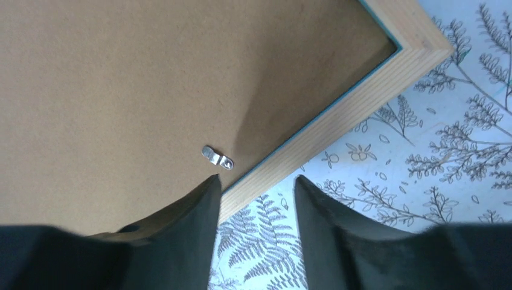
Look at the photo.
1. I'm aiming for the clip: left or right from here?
left
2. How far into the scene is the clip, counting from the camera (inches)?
~7 in
